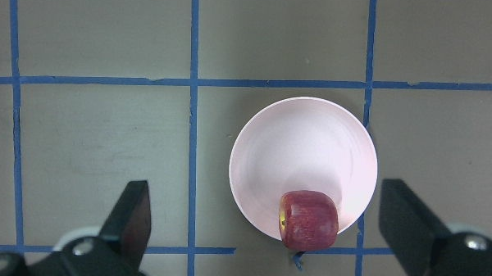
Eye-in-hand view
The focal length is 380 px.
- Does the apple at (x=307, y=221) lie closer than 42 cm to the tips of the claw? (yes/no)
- Yes.
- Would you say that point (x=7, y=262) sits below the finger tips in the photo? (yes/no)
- Yes.
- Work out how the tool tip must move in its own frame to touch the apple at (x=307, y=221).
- Right: 6.7 cm, down: 17.0 cm and forward: 27.4 cm.
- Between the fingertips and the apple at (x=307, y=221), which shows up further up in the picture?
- The fingertips.
